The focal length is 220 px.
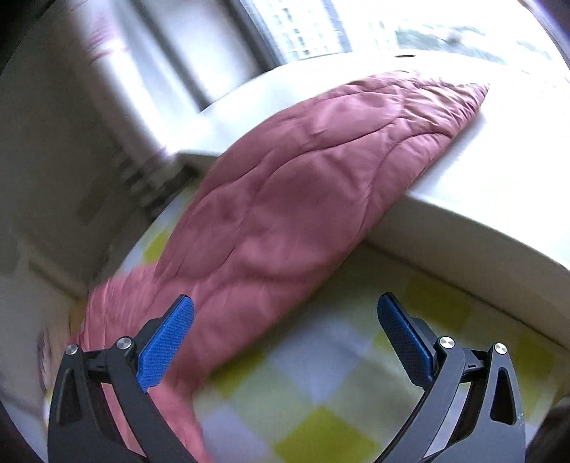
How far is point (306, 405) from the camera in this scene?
0.359 feet

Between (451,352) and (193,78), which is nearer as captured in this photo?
(451,352)

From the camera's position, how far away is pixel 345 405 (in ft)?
0.335

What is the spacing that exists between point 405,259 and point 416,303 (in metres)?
0.034

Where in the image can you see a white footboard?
[480, 228]

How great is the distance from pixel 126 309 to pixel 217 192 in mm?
185

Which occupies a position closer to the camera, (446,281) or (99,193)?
(446,281)

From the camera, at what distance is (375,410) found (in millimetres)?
92

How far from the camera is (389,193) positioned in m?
0.098

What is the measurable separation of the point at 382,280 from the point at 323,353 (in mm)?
64

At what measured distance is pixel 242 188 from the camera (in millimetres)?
139

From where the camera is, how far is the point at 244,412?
4.67 inches

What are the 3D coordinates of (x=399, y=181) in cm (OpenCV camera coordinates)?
(5.5, -2.7, 9.7)

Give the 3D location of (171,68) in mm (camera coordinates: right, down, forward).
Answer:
(-267, -384, 348)

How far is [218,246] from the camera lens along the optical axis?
0.462 feet

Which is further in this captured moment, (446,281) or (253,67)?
(253,67)

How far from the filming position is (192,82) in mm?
406

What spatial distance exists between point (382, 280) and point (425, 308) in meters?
0.038
